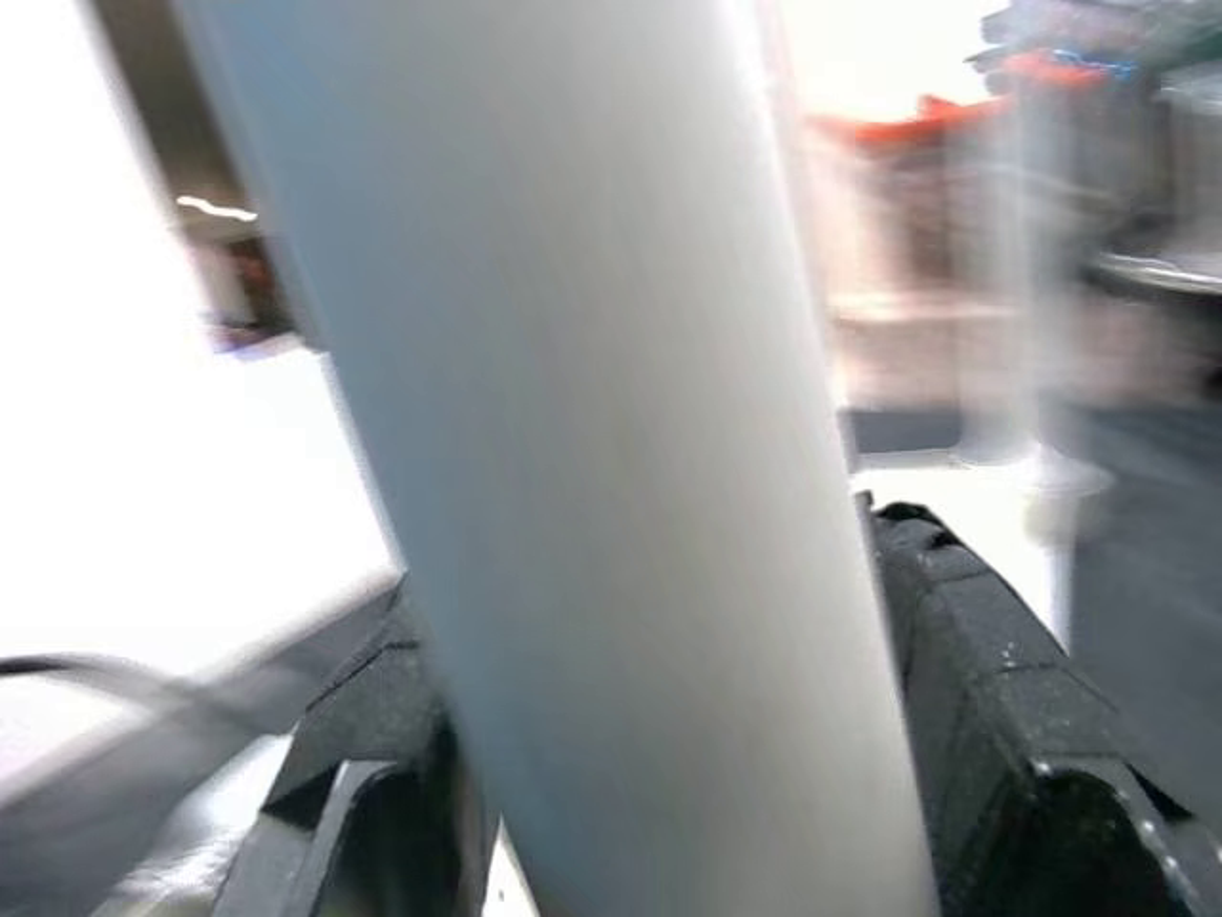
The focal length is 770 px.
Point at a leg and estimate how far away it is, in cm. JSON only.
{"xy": [592, 476], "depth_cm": 5.2}
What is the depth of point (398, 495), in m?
0.058
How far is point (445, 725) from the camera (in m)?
0.065
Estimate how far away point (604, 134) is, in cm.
4.8
